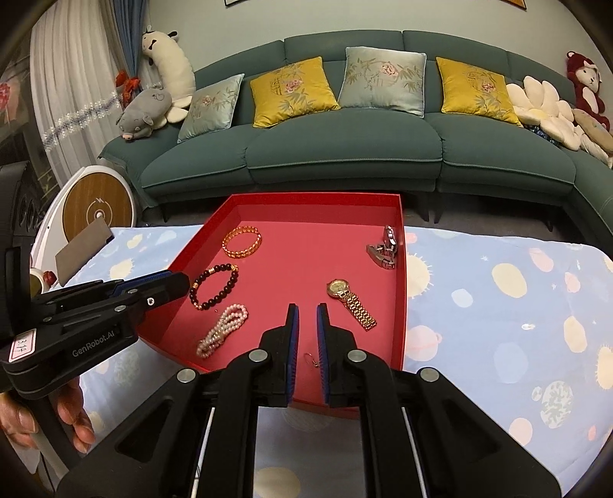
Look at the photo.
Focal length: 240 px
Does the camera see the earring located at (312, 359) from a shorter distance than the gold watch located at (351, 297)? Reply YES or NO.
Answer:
YES
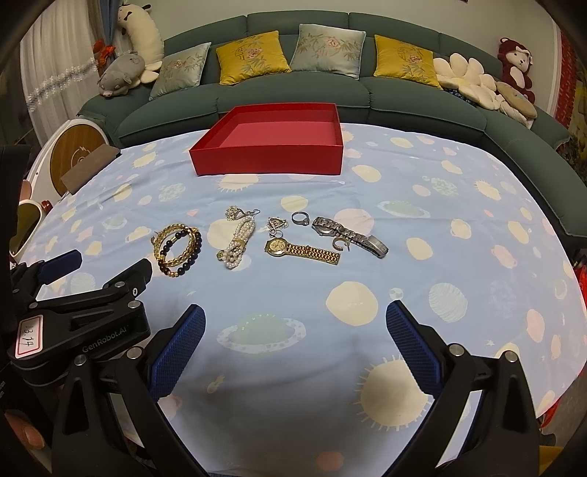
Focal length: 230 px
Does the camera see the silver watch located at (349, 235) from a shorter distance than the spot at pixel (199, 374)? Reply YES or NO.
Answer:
NO
